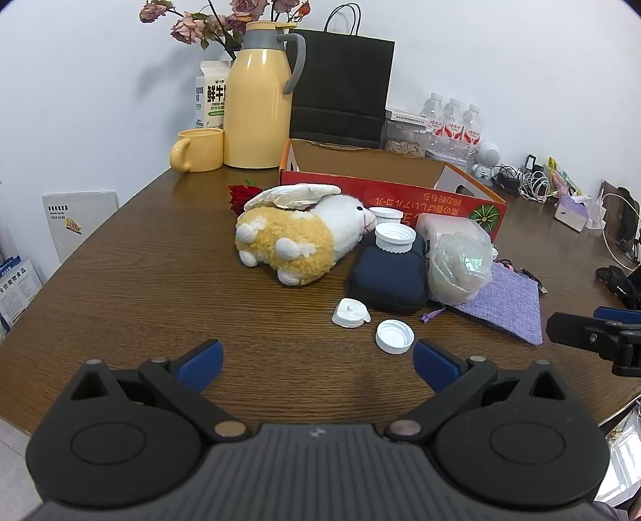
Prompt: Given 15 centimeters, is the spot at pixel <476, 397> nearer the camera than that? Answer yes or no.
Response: Yes

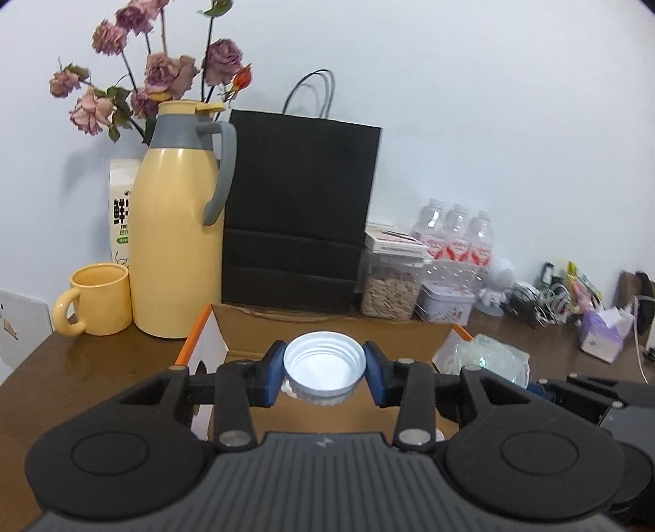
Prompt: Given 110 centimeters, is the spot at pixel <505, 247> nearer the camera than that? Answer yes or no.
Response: Yes

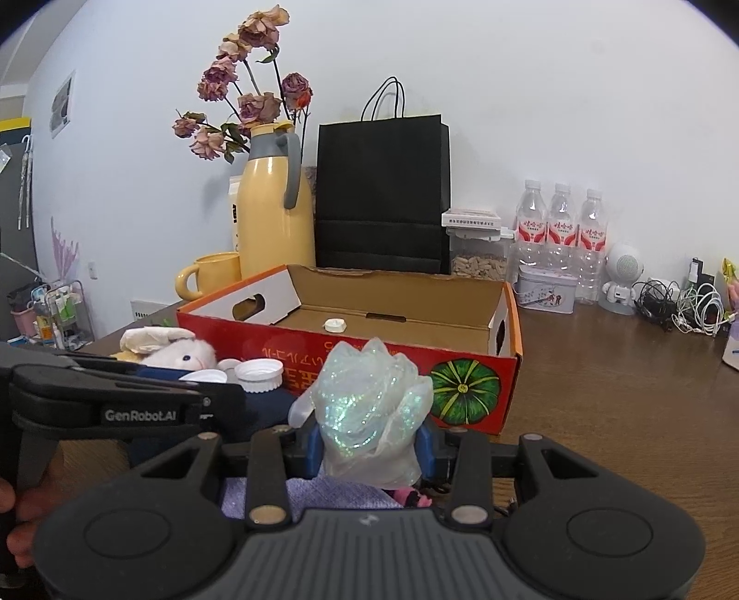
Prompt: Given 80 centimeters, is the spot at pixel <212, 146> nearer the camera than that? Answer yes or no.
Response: Yes

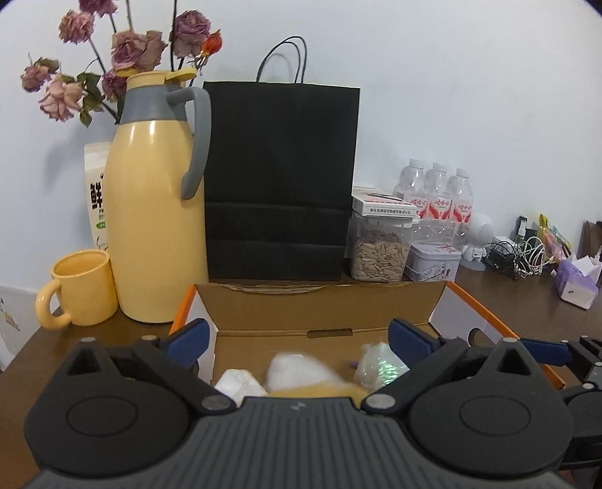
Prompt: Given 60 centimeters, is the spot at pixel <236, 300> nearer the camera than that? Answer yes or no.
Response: Yes

